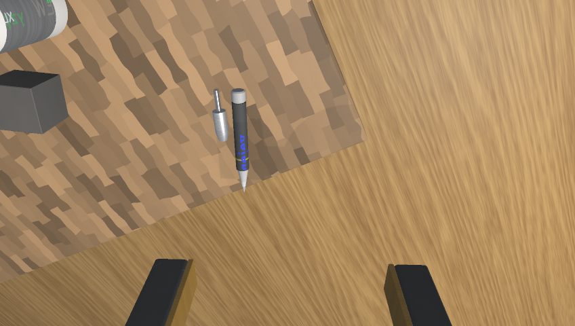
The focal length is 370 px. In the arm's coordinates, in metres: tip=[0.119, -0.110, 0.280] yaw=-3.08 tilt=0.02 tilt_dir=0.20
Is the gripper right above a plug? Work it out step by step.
Plug: pixel (220, 119)
Where the gripper would land: (299, 100)
Offset right in the image ≈ -0.064 m
Offset up in the image ≈ -0.014 m
Image right, in the arm's axes = (cos(yaw), sin(yaw)) = (cos(-3.08), sin(-3.08)) = (-0.998, -0.062)
Image up, in the arm's axes = (-sin(yaw), cos(yaw)) = (0.062, -0.998)
Move = offset right * image right + offset up * image up = -0.064 * (-0.998, -0.062) + (-0.014) * (0.062, -0.998) = (0.063, 0.018) m
New position = tip + move = (0.119, -0.110) + (0.063, 0.018) = (0.182, -0.092) m
Length of the move = sqrt(0.063^2 + 0.018^2) = 0.066 m
Lined up (within 0.02 m)? 0.066 >= 0.02, so no
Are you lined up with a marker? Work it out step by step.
Marker: pixel (240, 133)
Where the gripper would land: (299, 100)
Offset right in the image ≈ -0.048 m
Offset up in the image ≈ -0.026 m
Image right, in the arm's axes = (cos(yaw), sin(yaw)) = (cos(-3.08), sin(-3.08)) = (-0.998, -0.062)
Image up, in the arm's axes = (-sin(yaw), cos(yaw)) = (0.062, -0.998)
Move = offset right * image right + offset up * image up = -0.048 * (-0.998, -0.062) + (-0.026) * (0.062, -0.998) = (0.046, 0.029) m
New position = tip + move = (0.119, -0.110) + (0.046, 0.029) = (0.165, -0.081) m
Length of the move = sqrt(0.046^2 + 0.029^2) = 0.054 m
Lined up (within 0.02 m)? 0.054 >= 0.02, so no
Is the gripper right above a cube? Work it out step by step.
Cube: pixel (31, 101)
Where the gripper would land: (299, 100)
Offset right in the image ≈ -0.196 m
Offset up in the image ≈ 0.006 m
Image right, in the arm's axes = (cos(yaw), sin(yaw)) = (cos(-3.08), sin(-3.08)) = (-0.998, -0.062)
Image up, in the arm's axes = (-sin(yaw), cos(yaw)) = (0.062, -0.998)
Move = offset right * image right + offset up * image up = -0.196 * (-0.998, -0.062) + 0.006 * (0.062, -0.998) = (0.196, 0.006) m
New position = tip + move = (0.119, -0.110) + (0.196, 0.006) = (0.315, -0.104) m
Length of the move = sqrt(0.196^2 + 0.006^2) = 0.196 m
Lined up (within 0.02 m)? 0.196 >= 0.02, so no
